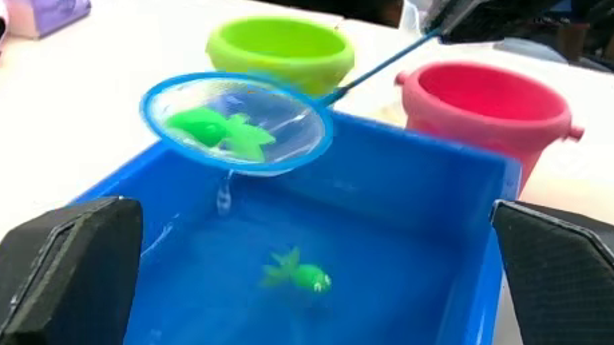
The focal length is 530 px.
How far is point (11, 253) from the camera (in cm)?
6.6
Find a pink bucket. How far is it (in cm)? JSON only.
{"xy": [464, 112], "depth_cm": 30.3}
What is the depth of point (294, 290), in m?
0.289
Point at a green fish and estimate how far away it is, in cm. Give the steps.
Position in the image: (214, 130)
Endpoints: (173, 115), (267, 144)
Size in pixels = sqrt((267 - 173)^2 + (144 - 115)^2) = 98 px
Real size: about 4.1 cm
Distance from the camera = focal length * real size / size in pixels = 530 * 4.1 / 98 = 22.2 cm
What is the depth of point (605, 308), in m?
0.067
